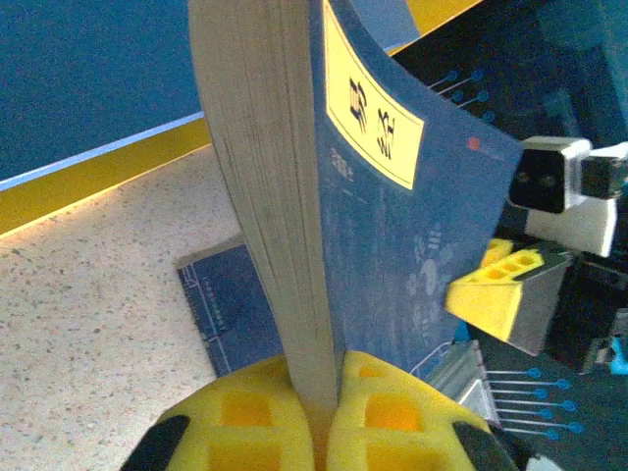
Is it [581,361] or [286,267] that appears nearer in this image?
[286,267]

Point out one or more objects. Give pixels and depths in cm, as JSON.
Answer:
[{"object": "navy book", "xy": [392, 226], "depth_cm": 15.7}]

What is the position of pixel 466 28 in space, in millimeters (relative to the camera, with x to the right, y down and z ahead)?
(259, -349, 641)

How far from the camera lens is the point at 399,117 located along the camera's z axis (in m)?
0.146

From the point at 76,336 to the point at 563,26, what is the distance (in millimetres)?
714

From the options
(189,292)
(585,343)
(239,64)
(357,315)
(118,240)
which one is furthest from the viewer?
(189,292)

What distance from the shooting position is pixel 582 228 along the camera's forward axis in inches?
9.20

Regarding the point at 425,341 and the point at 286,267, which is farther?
the point at 425,341

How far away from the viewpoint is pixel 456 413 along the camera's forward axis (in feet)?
0.205

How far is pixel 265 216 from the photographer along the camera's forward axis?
0.067 metres

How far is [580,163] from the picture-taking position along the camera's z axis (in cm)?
21.8

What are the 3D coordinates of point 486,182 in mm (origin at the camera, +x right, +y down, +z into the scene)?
(92, -28, 203)

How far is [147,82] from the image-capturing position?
0.183m

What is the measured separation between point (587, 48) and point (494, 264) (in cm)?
51.7

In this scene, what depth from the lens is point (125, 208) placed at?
1.001 ft

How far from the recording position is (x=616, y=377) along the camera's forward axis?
574 mm

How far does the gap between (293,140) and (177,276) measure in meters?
0.288

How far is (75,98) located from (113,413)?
0.219 m
